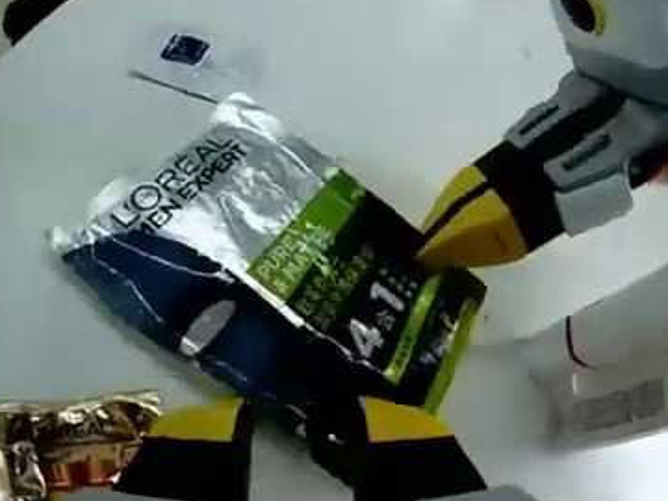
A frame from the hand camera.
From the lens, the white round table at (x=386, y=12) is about 0.311 meters away.
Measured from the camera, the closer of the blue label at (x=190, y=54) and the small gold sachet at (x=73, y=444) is the small gold sachet.
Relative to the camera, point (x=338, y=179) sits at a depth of 0.178 meters.
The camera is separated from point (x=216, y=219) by 0.144 meters.
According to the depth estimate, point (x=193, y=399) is 0.117 meters from the camera.
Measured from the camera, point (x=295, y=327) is 0.138 meters away.
